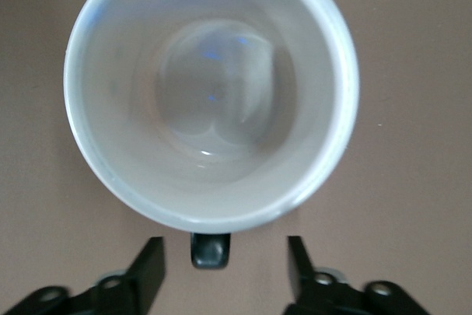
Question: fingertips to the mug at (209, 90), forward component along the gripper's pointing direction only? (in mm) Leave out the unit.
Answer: 24

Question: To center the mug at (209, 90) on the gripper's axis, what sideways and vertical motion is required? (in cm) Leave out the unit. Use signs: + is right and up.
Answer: -1.1, 8.6

